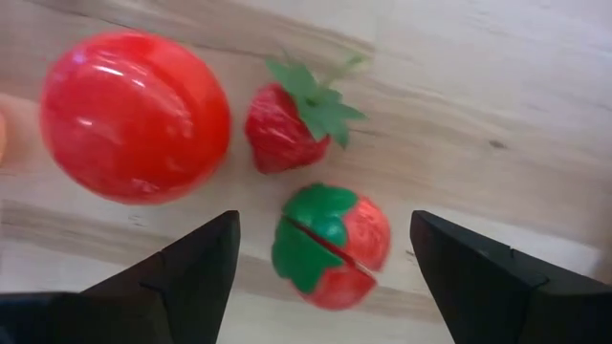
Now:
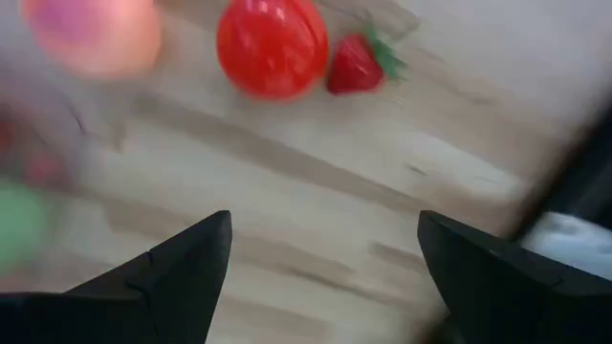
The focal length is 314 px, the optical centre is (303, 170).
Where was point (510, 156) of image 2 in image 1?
[563, 216]
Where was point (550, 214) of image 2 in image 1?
out of view
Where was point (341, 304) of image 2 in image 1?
out of view
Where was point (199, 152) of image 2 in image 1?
[101, 272]
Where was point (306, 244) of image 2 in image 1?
out of view
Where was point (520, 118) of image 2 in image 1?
[565, 158]
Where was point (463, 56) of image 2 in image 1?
[452, 86]
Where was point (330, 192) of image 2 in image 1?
[296, 304]
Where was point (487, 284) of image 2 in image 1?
on the gripper
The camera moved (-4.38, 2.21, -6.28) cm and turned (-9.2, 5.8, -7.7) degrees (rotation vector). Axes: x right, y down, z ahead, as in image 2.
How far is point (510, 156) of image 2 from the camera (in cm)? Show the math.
Match in image 1: (563, 216)
Lens distortion: small
With the camera's turn undone = (563, 216) rotated by (9.2, -5.8, 7.7) degrees = (505, 193)
Disparity in y = 193 - 156 = 37 px
Pixels from centre = 193 - 170 = 23 px
Depth = (focal length * move down - pixels from centre * move ahead) / disparity = (314 * 2.21 - 23 * (-6.28)) / 37 = (693.94 - (-144.44)) / 37 = 838.38 / 37 = 22.7 cm
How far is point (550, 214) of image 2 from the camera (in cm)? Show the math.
Match in image 1: out of view, so can't triangulate
Estimated depth: about 21.8 cm
